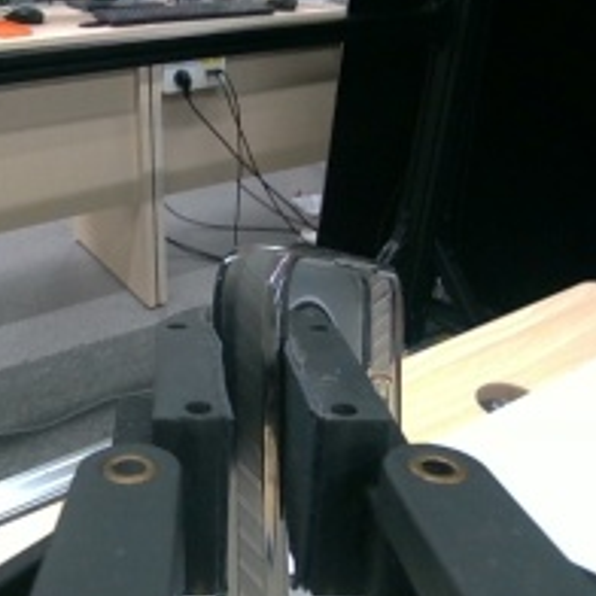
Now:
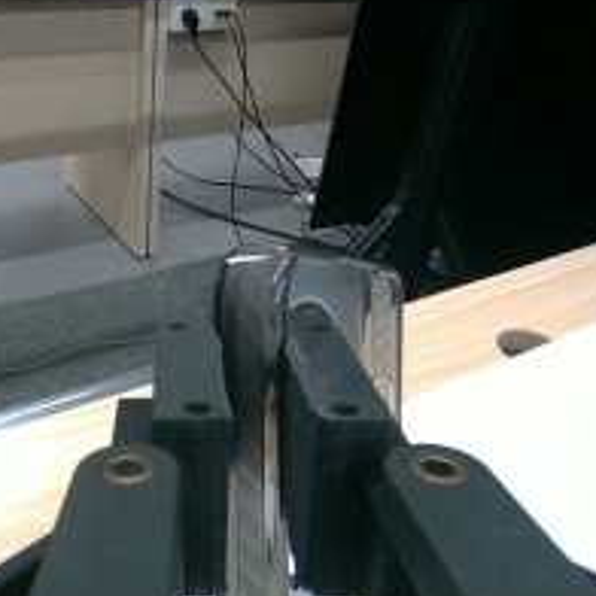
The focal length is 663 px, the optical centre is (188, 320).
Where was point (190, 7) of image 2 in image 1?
[181, 69]
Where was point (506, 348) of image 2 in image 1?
[485, 402]
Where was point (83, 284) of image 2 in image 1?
[98, 337]
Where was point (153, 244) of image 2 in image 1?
[163, 293]
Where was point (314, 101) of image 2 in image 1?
[308, 144]
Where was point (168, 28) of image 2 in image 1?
[162, 91]
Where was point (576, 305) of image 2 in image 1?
[553, 353]
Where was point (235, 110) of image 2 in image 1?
[232, 161]
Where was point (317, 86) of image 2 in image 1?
[311, 130]
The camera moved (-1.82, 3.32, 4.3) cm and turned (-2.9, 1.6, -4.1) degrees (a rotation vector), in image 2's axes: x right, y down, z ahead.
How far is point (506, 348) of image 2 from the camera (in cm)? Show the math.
Match in image 1: (485, 402)
Lens distortion: small
Corrected for the turn = (485, 402) rotated by (2.9, -1.6, 4.1) degrees = (456, 387)
Disparity in x = 456 − 506 = -50 px
Pixels from centre = 456 − 188 = 268 px
Depth = (focal length × move right − pixels from centre × move ahead) / disparity = (663 × (-1.82) − 268 × 4.3) / (-50) = (-1206.66 − 1152.4) / (-50) = -2359.06 / (-50) = 47.2 cm
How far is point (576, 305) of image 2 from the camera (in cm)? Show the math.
Match in image 1: (553, 353)
Lens distortion: small
Corrected for the turn = (553, 353) rotated by (2.9, -1.6, 4.1) degrees = (526, 344)
Disparity in x = 526 − 576 = -50 px
Pixels from centre = 526 − 188 = 338 px
Depth = (focal length × move right − pixels from centre × move ahead) / disparity = (663 × (-1.82) − 338 × 4.3) / (-50) = (-1206.66 − 1453.4) / (-50) = -2660.06 / (-50) = 53.2 cm
